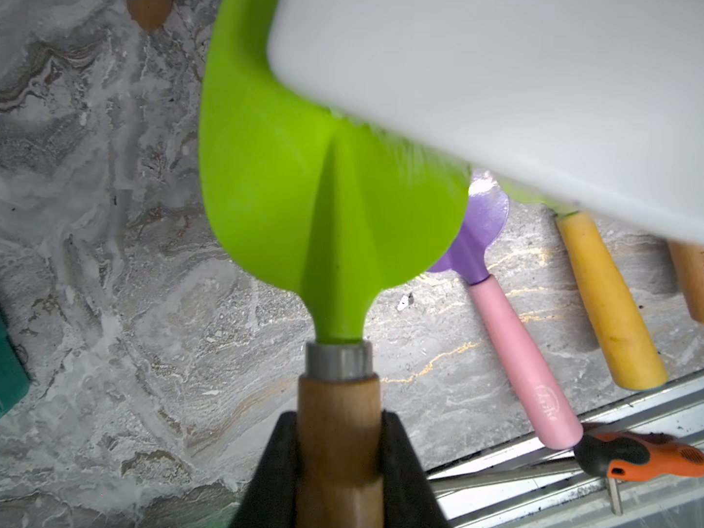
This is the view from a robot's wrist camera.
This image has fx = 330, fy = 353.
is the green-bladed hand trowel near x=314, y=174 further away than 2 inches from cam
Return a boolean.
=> true
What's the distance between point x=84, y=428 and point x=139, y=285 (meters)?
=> Around 0.117 meters, point to point.
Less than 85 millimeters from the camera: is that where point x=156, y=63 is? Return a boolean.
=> false
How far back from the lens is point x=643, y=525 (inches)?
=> The camera is 10.1 inches from point x=643, y=525.
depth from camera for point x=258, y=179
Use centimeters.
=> Looks like 8.6 centimeters.
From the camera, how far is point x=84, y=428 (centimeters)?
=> Roughly 24.1 centimeters from the viewpoint.
